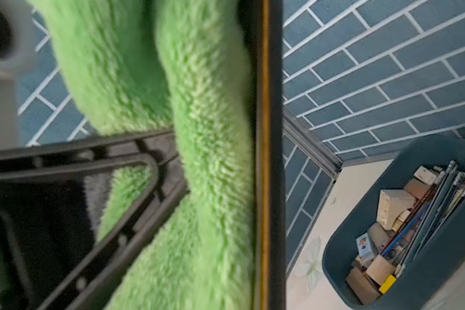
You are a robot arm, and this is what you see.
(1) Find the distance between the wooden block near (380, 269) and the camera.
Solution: about 0.512 meters
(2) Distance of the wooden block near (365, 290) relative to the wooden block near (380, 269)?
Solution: about 0.037 meters
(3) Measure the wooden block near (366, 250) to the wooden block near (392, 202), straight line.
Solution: about 0.074 meters
